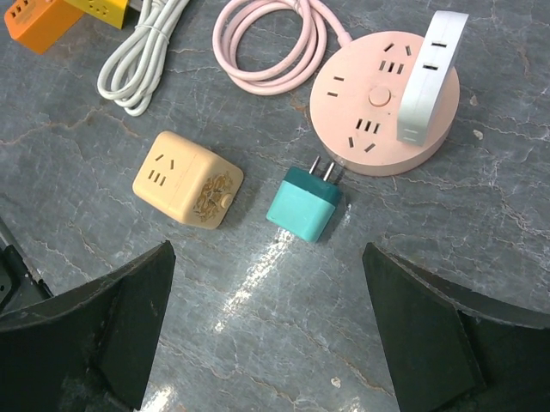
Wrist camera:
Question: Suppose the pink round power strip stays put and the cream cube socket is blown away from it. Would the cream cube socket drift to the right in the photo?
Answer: no

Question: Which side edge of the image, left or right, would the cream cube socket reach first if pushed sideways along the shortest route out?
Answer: left

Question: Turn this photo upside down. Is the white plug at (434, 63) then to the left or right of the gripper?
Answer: left

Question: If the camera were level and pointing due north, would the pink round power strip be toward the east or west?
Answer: east

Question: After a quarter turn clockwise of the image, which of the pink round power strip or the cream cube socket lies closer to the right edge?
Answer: the pink round power strip

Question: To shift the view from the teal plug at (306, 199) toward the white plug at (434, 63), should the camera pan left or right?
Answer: right

